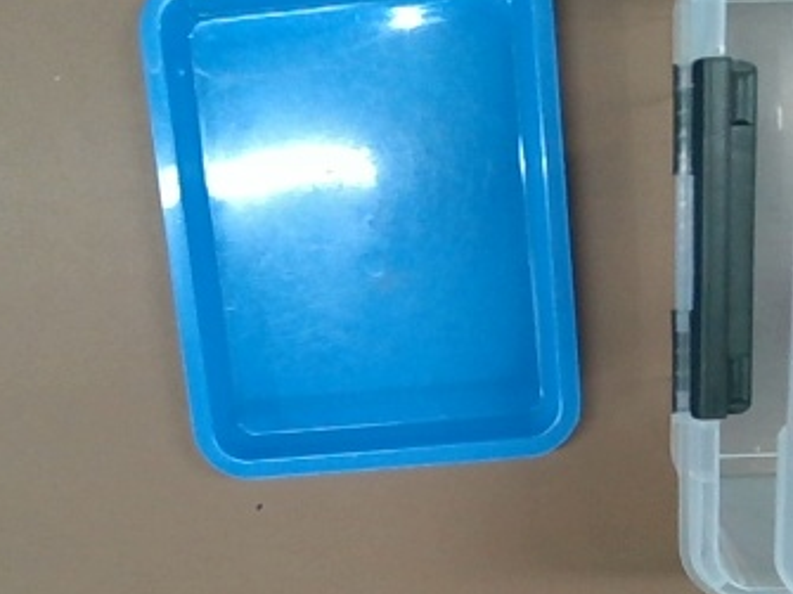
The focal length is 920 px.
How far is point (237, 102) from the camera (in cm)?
61.4
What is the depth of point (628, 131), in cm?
61.3
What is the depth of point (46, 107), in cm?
61.7
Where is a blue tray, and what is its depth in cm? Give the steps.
Location: (356, 107)
Opposite edges: (167, 227), (565, 194)
Size in pixels = sqrt((565 - 167)^2 + (227 - 194)^2) = 399 px
True size: about 26.4 cm
Depth = focal length * true size / size in pixels = 920 * 26.4 / 399 = 60.9 cm
